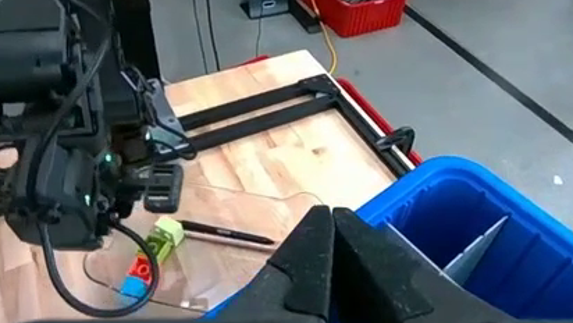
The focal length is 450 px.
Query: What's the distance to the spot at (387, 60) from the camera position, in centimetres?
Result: approx. 228.3 centimetres
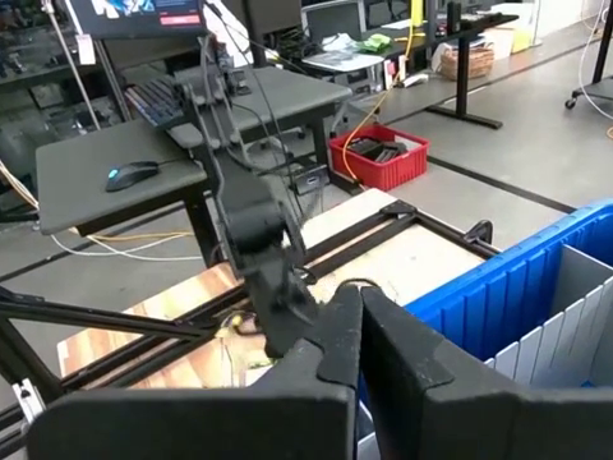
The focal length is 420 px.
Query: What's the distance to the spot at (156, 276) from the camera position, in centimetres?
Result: approx. 218.3 centimetres
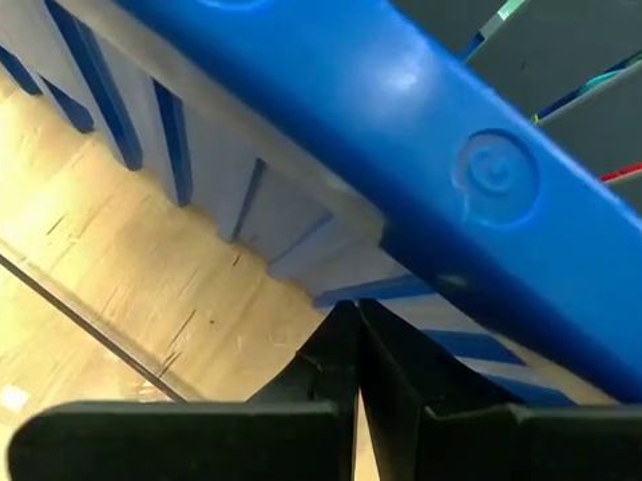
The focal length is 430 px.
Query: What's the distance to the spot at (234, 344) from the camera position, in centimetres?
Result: approx. 22.8 centimetres
